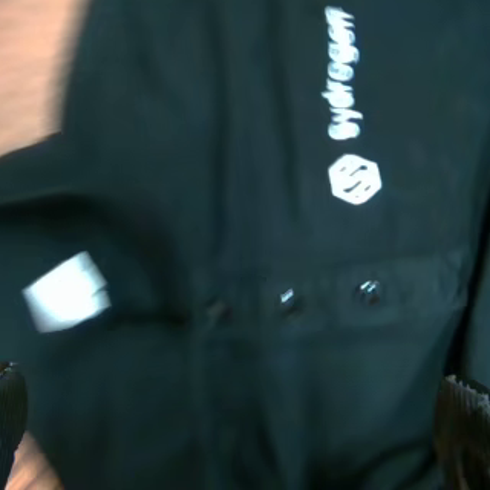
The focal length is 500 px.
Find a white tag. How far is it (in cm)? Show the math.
Location: (68, 297)
Edge pixels: (30, 313), (101, 277)
Size in the image = sqrt((101 - 30)^2 + (313 - 277)^2) = 80 px
Real size ≈ 3.9 cm
Depth = focal length * real size / size in the image = 500 * 3.9 / 80 = 24.4 cm
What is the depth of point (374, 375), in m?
0.24
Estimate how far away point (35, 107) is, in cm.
25.1
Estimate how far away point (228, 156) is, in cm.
24.7
